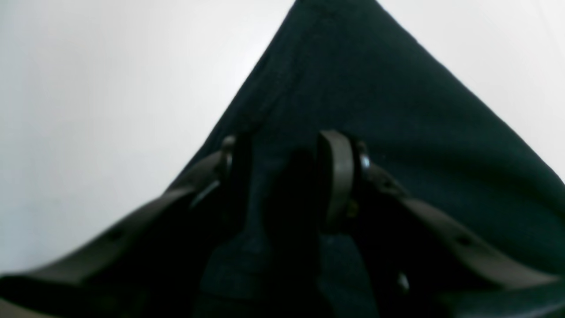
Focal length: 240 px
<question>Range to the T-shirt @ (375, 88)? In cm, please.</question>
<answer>14.3</answer>
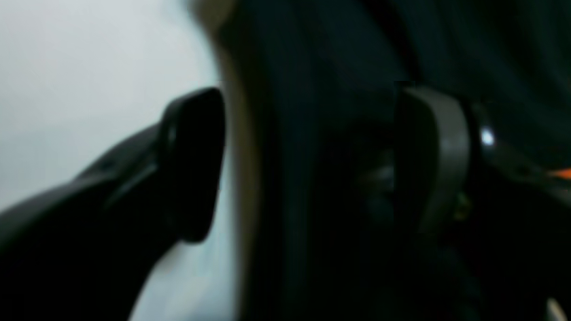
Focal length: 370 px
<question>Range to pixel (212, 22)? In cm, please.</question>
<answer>12.6</answer>
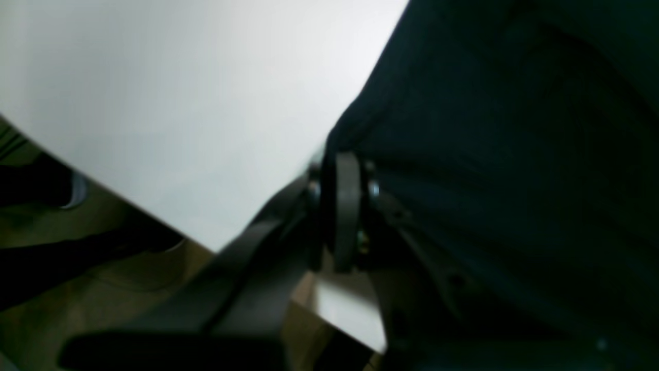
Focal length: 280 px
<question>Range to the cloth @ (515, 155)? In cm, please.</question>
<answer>15.7</answer>
